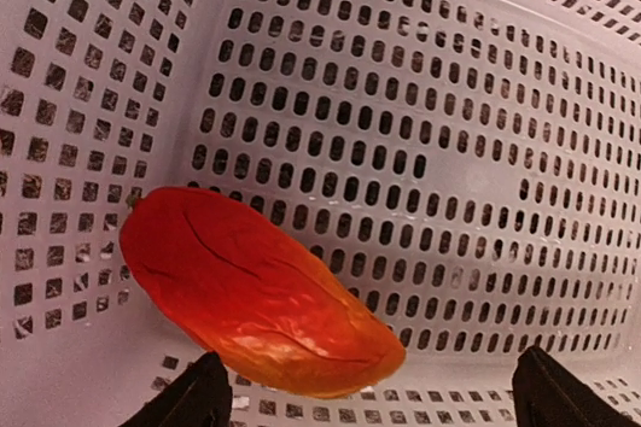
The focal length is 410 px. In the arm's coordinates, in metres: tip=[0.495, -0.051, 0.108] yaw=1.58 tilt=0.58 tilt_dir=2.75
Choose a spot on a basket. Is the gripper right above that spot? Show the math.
Basket: at (468, 75)
Going straight down, the gripper lands at: (345, 331)
Gap right in the image ≈ 0.072 m
Gap up in the image ≈ 0.104 m
Image right, in the arm's axes = (cos(yaw), sin(yaw)) = (cos(1.58), sin(1.58)) = (-0.009, 1.000)
Image up, in the arm's axes = (-sin(yaw), cos(yaw)) = (-1.000, -0.009)
Move = gap right × image right + gap up × image up = 0.072 × (-0.009, 1.000) + 0.104 × (-1.000, -0.009) = (-0.105, 0.071) m
Goal = tip + move = (0.495, -0.051) + (-0.105, 0.071) = (0.390, 0.020) m
Length of the move = √((-0.105)² + 0.071²) = 0.127 m
Lined up (within 0.02 m)? 0.127 ≥ 0.02, so no
